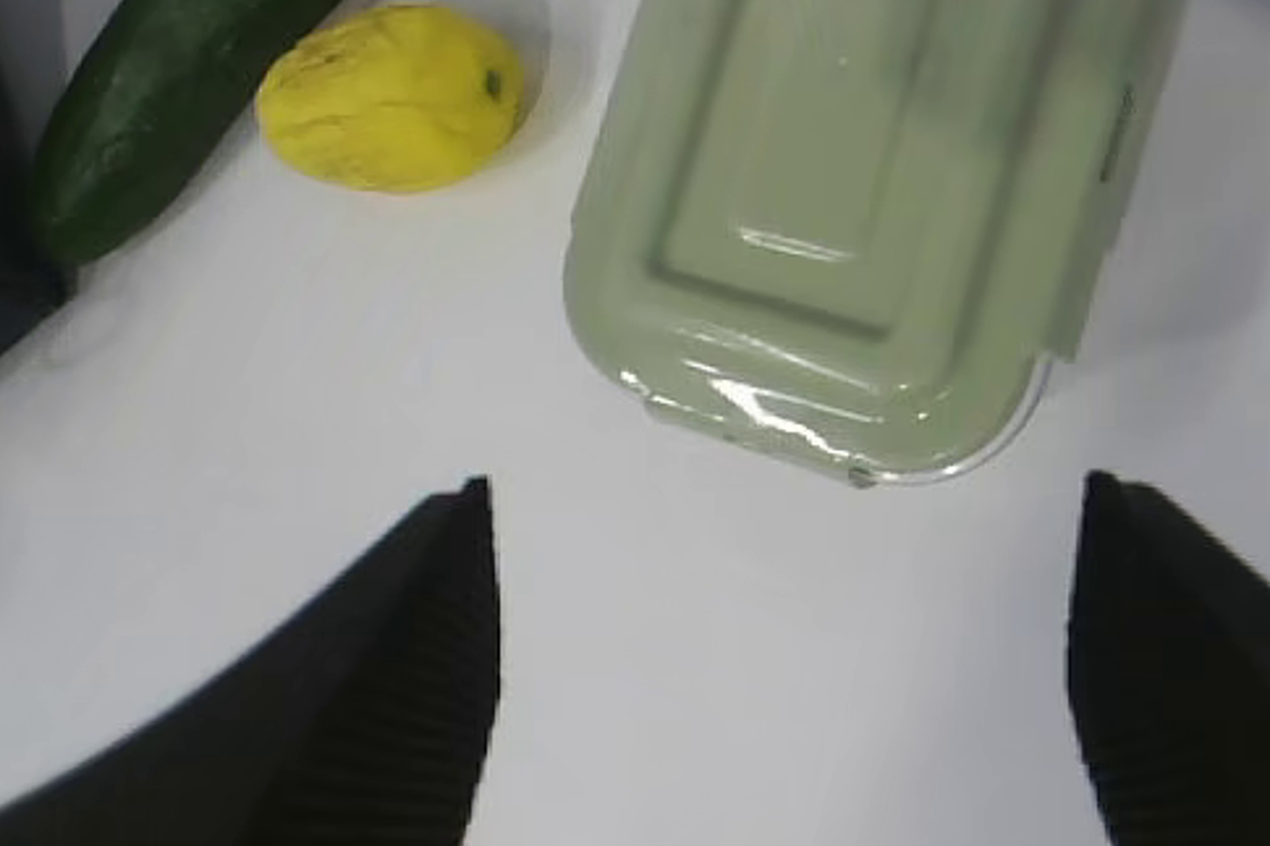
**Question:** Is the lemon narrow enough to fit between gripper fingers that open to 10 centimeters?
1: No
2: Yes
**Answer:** 2: Yes

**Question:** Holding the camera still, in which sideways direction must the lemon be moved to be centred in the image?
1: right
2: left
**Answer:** 1: right

